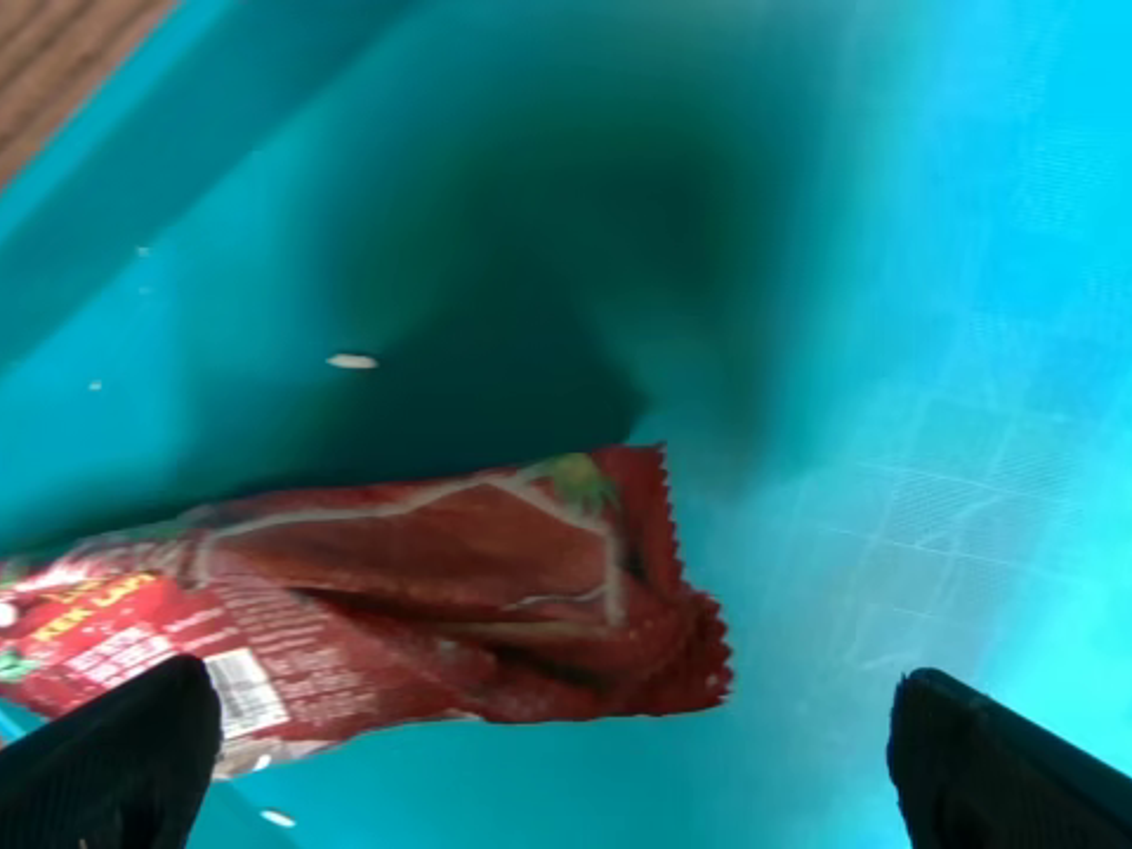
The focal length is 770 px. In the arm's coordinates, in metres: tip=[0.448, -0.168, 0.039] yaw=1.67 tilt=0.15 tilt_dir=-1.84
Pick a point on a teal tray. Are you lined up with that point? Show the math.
Teal tray: at (871, 246)
Where the gripper would land: (563, 634)
Gap right in the image ≈ 0.040 m
Gap up in the image ≈ 0.050 m
Image right, in the arm's axes = (cos(yaw), sin(yaw)) = (cos(1.67), sin(1.67)) = (-0.099, 0.995)
Image up, in the arm's axes = (-sin(yaw), cos(yaw)) = (-0.995, -0.099)
Move = gap right × image right + gap up × image up = 0.040 × (-0.099, 0.995) + 0.050 × (-0.995, -0.099) = (-0.054, 0.035) m
Goal = tip + move = (0.448, -0.168) + (-0.054, 0.035) = (0.394, -0.133) m
Length of the move = √((-0.054)² + 0.035²) = 0.064 m
Lined up (within 0.02 m)? 0.064 ≥ 0.02, so no
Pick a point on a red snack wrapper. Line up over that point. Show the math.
Red snack wrapper: at (378, 604)
Where the gripper would land: (563, 634)
Gap right in the image ≈ -0.027 m
Gap up in the image ≈ 0.003 m
Image right, in the arm's axes = (cos(yaw), sin(yaw)) = (cos(1.67), sin(1.67)) = (-0.099, 0.995)
Image up, in the arm's axes = (-sin(yaw), cos(yaw)) = (-0.995, -0.099)
Move = gap right × image right + gap up × image up = -0.027 × (-0.099, 0.995) + 0.003 × (-0.995, -0.099) = (0.000, -0.027) m
Goal = tip + move = (0.448, -0.168) + (0.000, -0.027) = (0.448, -0.195) m
Length of the move = √(0.000² + (-0.027)²) = 0.027 m
Lined up before moving (within 0.02 m)? 0.027 ≥ 0.02, so no
